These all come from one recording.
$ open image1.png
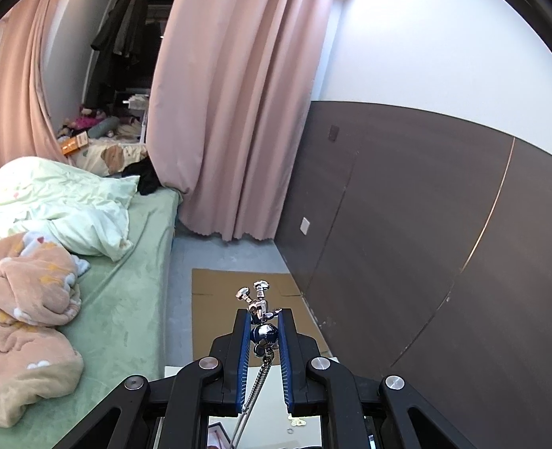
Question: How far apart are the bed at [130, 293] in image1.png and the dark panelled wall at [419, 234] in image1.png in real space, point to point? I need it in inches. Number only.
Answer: 38.5

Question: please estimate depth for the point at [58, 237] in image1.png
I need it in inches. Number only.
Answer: 22.6

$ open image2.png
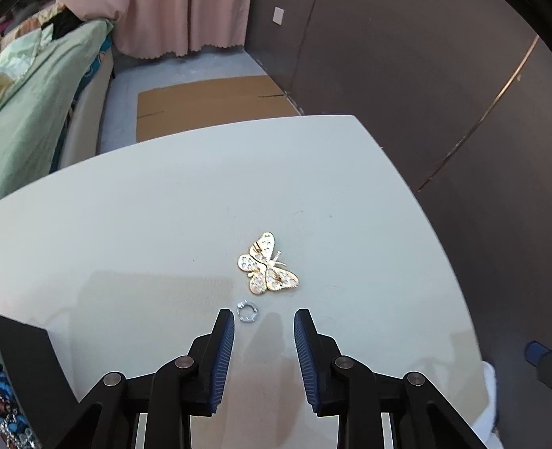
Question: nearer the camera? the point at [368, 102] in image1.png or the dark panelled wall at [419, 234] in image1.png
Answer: dark panelled wall at [419, 234] in image1.png

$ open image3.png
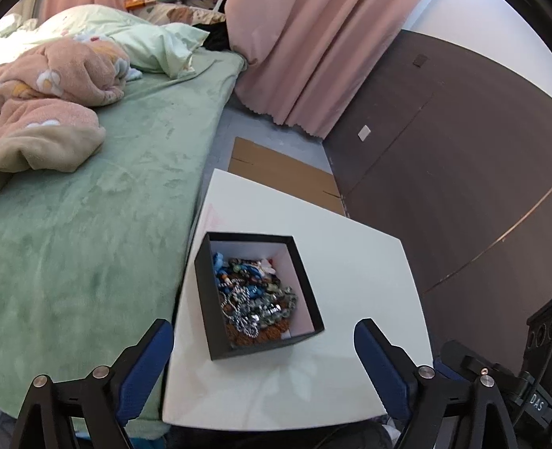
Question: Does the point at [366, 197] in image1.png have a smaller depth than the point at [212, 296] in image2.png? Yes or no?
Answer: No

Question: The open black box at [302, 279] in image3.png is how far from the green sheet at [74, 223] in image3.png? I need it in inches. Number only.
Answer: 11.1

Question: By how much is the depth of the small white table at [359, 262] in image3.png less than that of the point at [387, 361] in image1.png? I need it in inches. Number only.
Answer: 14.5

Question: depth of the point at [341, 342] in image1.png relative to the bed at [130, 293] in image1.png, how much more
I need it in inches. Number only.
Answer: 18.5

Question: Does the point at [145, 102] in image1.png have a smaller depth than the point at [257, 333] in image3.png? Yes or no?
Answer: No

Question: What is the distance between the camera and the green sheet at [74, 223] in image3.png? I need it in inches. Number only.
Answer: 8.7

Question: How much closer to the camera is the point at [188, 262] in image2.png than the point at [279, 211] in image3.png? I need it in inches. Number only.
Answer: 9.7

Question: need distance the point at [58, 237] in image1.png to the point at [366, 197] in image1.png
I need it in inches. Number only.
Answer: 49.6

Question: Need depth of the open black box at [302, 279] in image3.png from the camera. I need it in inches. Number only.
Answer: 10.3

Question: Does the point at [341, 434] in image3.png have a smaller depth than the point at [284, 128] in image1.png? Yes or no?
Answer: Yes

